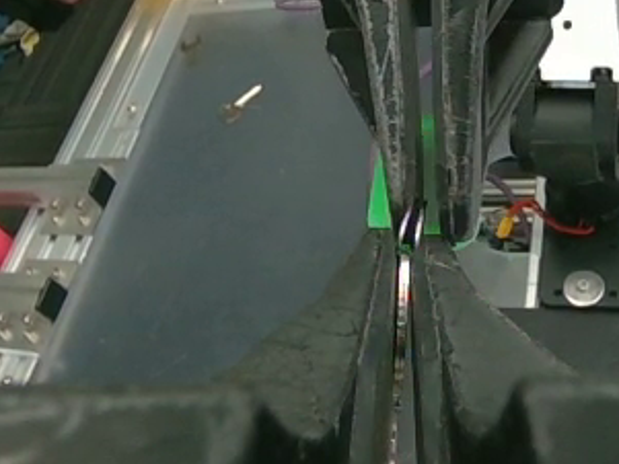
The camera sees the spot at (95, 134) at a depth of 87 centimetres.
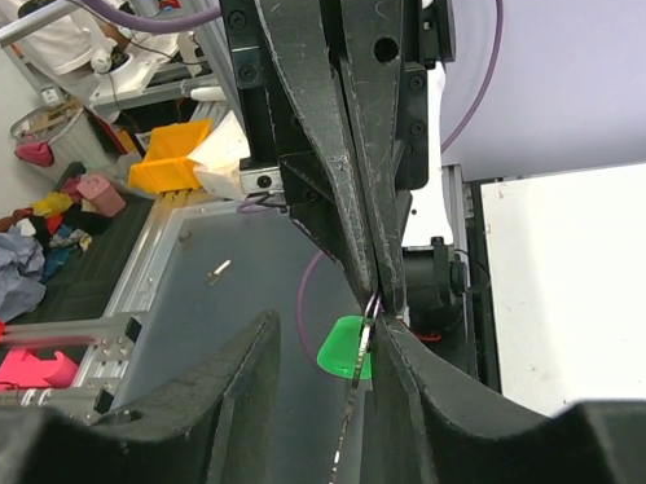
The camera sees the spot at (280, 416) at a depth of 63 centimetres.
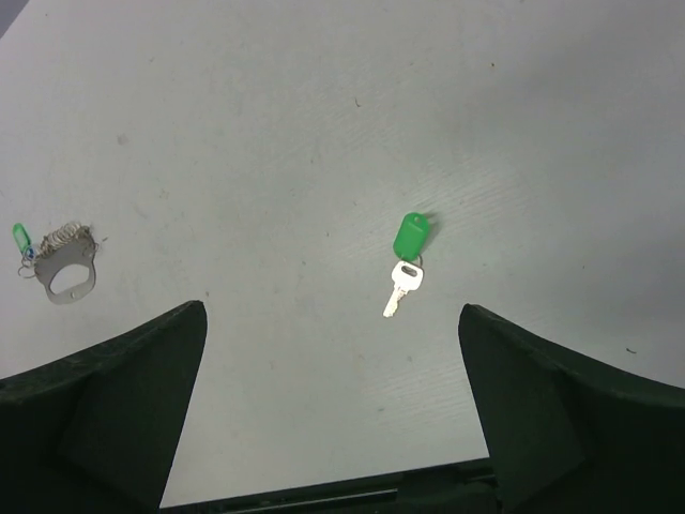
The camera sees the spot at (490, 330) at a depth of 12 centimetres.
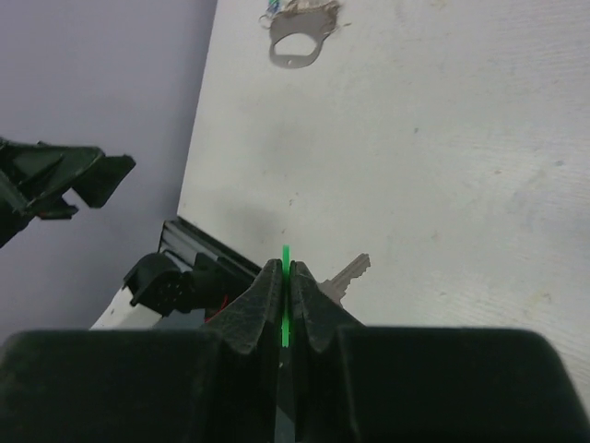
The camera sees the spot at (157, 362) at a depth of 3 centimetres.
